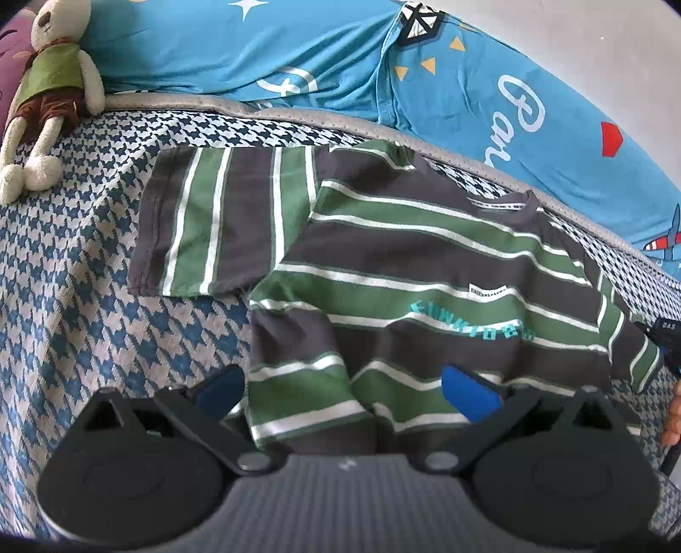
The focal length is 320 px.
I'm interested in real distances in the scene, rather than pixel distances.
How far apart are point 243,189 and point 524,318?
258 mm

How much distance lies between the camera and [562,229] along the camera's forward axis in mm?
322

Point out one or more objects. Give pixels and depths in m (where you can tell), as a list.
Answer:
- blue printed quilt (298, 54): 0.281 m
- plush rabbit (46, 98)
- houndstooth bed cover (86, 275): 0.171 m

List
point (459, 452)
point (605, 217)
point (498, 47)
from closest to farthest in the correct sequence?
1. point (459, 452)
2. point (498, 47)
3. point (605, 217)

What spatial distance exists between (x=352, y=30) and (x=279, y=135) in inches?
5.97

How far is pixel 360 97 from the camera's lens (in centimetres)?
31.3

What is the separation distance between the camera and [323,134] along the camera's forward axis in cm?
31.2

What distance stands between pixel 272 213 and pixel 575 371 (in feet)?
0.954

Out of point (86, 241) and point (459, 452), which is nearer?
point (459, 452)

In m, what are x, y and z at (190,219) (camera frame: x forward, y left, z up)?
(0.213, 0.118, 0.055)

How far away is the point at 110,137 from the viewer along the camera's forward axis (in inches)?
9.69

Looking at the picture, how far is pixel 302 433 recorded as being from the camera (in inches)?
5.01

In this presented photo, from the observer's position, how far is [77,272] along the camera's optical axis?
16.6 cm

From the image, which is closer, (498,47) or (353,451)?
(353,451)

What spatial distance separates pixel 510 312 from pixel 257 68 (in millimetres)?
371

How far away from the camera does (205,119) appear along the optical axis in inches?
11.35

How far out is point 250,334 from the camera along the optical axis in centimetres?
19.0

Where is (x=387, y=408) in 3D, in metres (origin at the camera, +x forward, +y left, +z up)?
(0.149, -0.020, -0.057)
